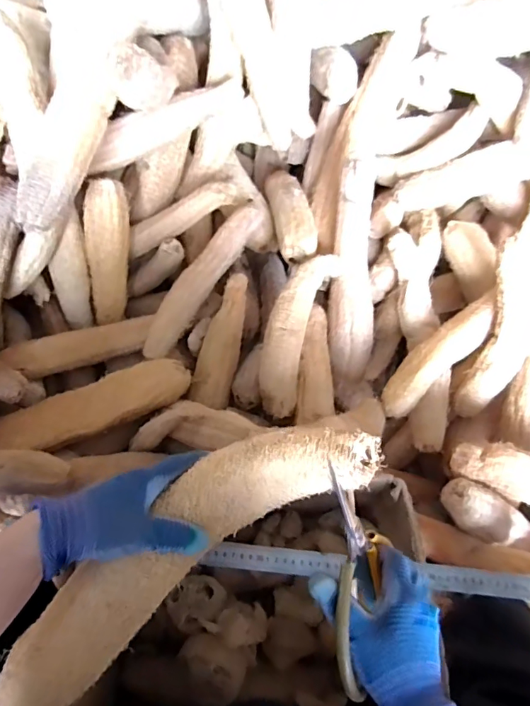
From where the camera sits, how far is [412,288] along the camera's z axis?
0.916 meters

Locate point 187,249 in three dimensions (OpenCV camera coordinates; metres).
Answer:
(-0.159, -0.197, 0.976)

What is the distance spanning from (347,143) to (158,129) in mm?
345

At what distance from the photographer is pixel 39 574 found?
32.3cm

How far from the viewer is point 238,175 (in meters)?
0.985

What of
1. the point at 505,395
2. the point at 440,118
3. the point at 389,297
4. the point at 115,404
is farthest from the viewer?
the point at 440,118

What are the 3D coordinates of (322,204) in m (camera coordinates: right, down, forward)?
(0.103, -0.268, 0.950)

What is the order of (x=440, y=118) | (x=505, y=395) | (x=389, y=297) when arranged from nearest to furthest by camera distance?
(x=505, y=395), (x=389, y=297), (x=440, y=118)

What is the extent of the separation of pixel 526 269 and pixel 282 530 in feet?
1.827

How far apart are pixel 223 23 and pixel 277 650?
0.989 metres

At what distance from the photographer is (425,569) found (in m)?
0.535

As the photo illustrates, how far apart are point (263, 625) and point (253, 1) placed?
0.956m

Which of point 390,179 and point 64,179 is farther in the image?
point 390,179

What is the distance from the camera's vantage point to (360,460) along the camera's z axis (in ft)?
1.188

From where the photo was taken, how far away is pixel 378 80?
0.944 m

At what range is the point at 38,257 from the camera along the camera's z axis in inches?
30.34

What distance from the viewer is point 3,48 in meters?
0.694

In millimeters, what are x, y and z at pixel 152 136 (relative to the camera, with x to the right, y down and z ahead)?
(-196, -360, 861)

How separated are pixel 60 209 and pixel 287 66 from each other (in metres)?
0.473

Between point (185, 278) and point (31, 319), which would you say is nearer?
point (185, 278)

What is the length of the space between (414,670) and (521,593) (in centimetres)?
28.0

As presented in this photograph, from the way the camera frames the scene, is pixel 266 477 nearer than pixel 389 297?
Yes

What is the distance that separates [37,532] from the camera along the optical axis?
12.48 inches
